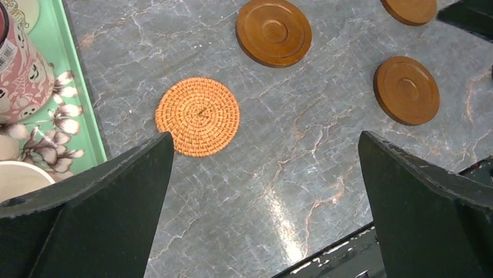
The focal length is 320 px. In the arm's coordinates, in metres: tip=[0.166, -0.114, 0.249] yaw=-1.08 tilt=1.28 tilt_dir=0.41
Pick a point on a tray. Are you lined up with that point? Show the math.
Tray: pixel (57, 134)
Spot straight below the gripper: (212, 194)
Offset right in the picture ≈ -0.168 m
Offset up in the picture ≈ 0.057 m
Picture right, in the arm's axes = (cos(yaw), sin(yaw)) = (cos(-1.08), sin(-1.08)) = (0.471, -0.882)
Picture up, in the arm's axes = (-sin(yaw), cos(yaw)) = (0.882, 0.471)
Move = offset right · picture right + offset up · picture up = -0.168 · (0.471, -0.882) + 0.057 · (0.882, 0.471) = (-0.029, 0.175) m
New position = tip + move = (0.166, -0.114) + (-0.029, 0.175) = (0.137, 0.061) m
Distance to move = √((-0.029)² + 0.175²) = 0.177 m
Lined up (within 0.02 m)? 0.177 ≥ 0.02, so no
